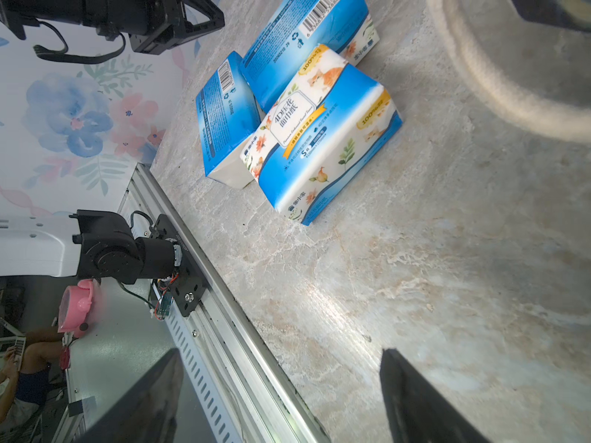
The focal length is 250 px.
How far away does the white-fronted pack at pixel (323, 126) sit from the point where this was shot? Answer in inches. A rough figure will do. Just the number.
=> 9
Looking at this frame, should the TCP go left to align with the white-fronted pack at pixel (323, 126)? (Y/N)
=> N
